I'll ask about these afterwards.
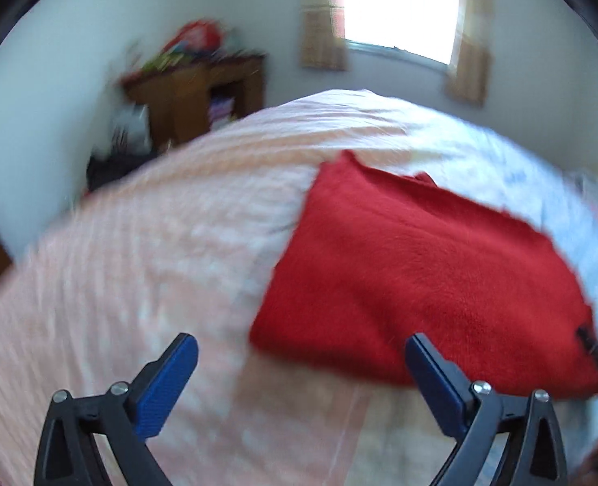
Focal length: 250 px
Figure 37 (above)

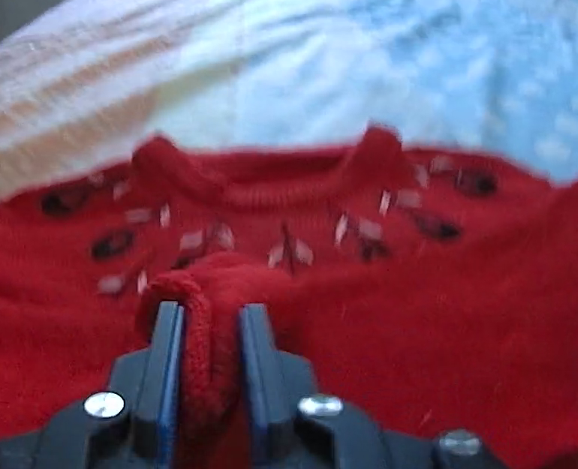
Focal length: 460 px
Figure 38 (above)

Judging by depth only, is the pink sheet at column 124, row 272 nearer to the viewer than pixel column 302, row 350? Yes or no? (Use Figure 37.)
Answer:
no
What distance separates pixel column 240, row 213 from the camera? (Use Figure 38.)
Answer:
25.3 cm
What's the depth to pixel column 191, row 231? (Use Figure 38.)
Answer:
24.2 cm
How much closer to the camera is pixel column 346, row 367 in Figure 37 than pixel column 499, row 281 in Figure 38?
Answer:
7.7 cm
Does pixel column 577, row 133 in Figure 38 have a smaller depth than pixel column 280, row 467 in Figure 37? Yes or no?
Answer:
no
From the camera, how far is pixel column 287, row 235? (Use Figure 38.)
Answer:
23.8 cm
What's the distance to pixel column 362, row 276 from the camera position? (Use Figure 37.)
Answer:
16.2 cm
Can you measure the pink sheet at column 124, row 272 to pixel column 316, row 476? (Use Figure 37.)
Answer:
19.9 cm
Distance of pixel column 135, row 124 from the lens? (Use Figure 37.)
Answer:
124.0 cm
